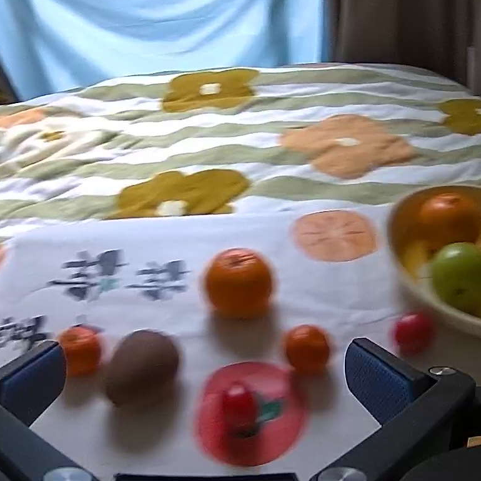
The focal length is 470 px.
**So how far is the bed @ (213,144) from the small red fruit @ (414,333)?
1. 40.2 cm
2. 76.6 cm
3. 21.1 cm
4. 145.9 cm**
2

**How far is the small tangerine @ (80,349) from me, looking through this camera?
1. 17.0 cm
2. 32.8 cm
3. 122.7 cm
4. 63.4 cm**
2

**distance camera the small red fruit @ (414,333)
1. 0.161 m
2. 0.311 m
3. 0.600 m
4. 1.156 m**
2

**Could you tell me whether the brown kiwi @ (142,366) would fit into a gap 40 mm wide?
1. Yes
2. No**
2

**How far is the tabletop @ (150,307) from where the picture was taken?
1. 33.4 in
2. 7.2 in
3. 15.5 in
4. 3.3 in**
3

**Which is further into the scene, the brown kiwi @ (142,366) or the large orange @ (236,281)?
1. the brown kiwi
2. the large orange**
2

